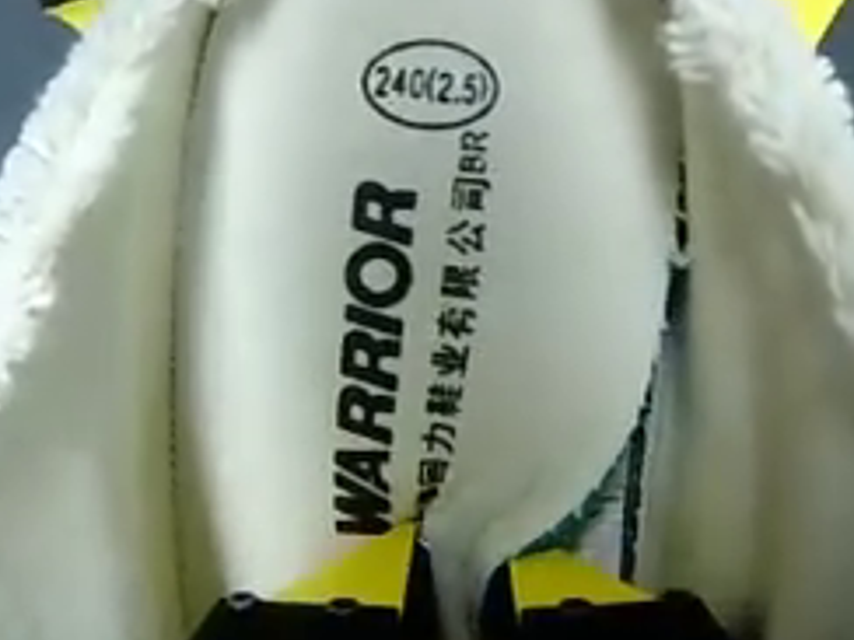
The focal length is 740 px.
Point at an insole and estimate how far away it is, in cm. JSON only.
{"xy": [435, 138], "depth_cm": 9.6}
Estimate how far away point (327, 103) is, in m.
0.097
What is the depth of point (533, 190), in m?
0.095
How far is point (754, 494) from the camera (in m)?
0.075
